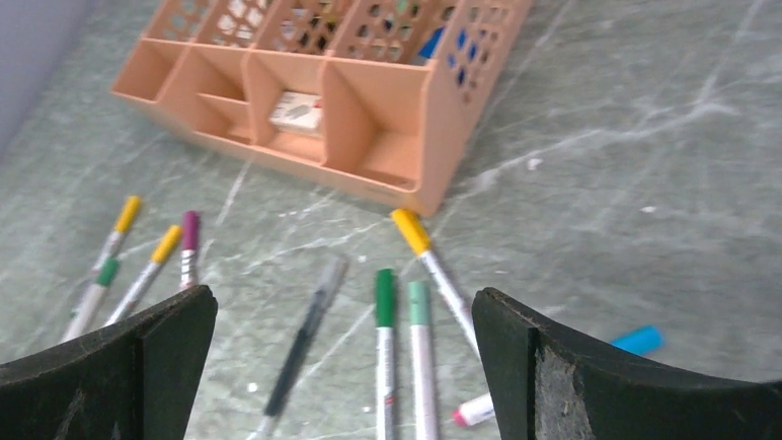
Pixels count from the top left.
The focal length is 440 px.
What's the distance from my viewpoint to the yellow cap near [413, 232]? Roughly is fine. In camera coordinates, the yellow cap near [413, 232] has a depth of 32 centimeters.
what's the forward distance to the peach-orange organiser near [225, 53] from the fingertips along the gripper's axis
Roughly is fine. The fingertips would draw even with the peach-orange organiser after a forward move of 28 centimeters.
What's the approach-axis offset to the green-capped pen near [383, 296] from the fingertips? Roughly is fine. The gripper's remaining advance to be level with the green-capped pen near [383, 296] is 9 centimeters.
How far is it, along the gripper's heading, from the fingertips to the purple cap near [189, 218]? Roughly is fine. Only counting the approach direction, the purple cap near [189, 218] is forward of the fingertip plane by 21 centimeters.
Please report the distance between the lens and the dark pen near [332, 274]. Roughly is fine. The dark pen near [332, 274] has a depth from the camera of 34 centimeters.
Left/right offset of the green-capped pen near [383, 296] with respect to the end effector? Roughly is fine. The lateral shift required before the jaws line up with the green-capped pen near [383, 296] is 2 centimeters right.
